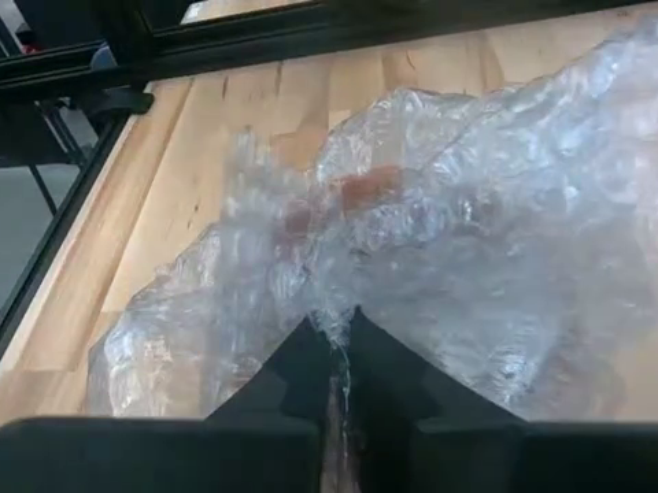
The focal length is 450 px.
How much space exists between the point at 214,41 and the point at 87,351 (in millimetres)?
307

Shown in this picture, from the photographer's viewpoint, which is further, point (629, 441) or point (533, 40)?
point (533, 40)

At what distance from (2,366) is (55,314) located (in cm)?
3.8

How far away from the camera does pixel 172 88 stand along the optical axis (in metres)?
0.41

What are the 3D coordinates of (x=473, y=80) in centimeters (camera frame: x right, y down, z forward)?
(10.6, -12.3, 34.0)

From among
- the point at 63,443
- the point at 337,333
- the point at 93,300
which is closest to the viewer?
the point at 63,443

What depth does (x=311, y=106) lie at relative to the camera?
0.35m

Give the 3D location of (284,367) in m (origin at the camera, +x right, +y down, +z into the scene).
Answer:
(-0.007, 0.020, 0.072)

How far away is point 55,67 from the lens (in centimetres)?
43.0

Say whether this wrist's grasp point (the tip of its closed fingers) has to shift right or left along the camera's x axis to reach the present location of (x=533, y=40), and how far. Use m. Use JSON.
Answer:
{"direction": "right", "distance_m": 0.160}

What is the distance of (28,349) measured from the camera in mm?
232

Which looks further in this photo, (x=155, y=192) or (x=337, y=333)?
(x=155, y=192)

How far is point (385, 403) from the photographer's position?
6.8 cm

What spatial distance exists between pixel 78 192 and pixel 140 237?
0.284 feet

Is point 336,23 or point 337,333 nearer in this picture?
point 337,333

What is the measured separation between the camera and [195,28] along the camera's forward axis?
0.41 m

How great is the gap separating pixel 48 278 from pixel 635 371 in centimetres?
30.9

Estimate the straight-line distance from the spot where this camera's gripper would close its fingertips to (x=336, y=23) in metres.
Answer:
0.36

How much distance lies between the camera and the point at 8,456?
32 mm

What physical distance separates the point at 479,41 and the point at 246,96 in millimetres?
196

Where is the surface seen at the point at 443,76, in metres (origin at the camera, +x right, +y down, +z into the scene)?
(0.086, -0.130, 0.348)

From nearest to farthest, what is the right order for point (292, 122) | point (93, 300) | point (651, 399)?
point (651, 399) < point (93, 300) < point (292, 122)

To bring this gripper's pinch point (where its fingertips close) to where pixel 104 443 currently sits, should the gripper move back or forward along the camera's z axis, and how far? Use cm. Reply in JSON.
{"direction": "back", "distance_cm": 7.7}

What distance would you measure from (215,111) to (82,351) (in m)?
0.22

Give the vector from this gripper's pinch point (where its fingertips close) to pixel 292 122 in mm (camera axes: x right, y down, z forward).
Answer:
(-28, -114, 229)

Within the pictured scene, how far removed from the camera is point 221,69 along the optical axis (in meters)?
0.41

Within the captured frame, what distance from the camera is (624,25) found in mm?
355
